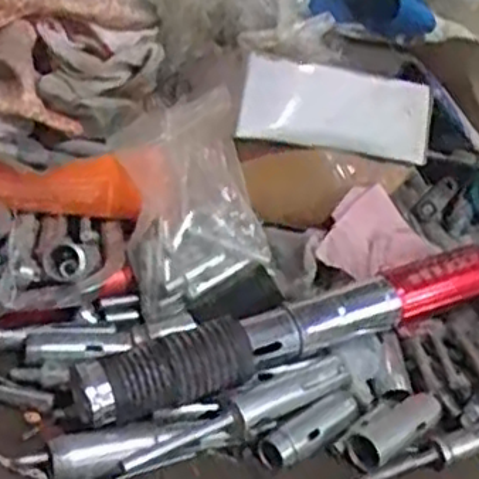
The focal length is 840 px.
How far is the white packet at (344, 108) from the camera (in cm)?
63.8
